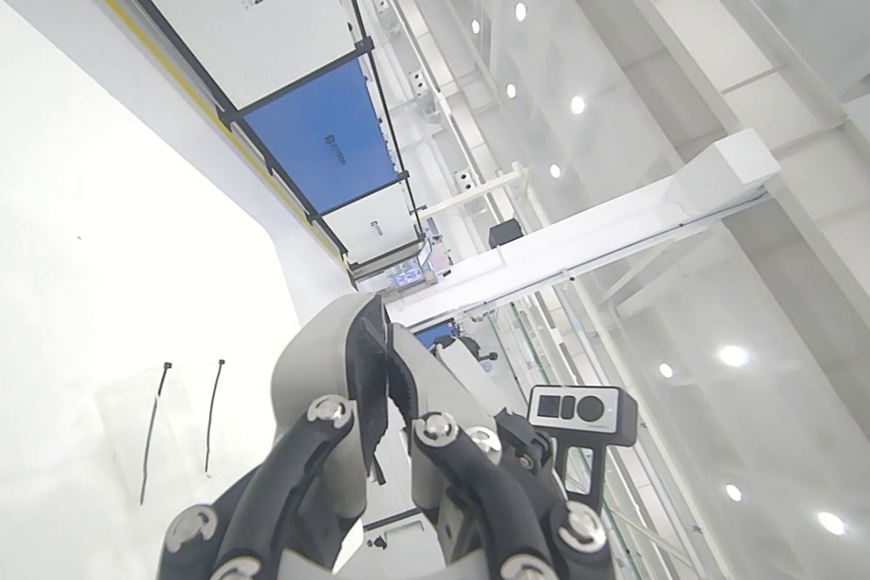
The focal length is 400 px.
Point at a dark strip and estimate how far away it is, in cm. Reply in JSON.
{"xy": [350, 57], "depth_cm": 228.7}
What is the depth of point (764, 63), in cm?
240.0
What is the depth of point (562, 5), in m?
3.53
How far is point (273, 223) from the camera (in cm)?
263.8
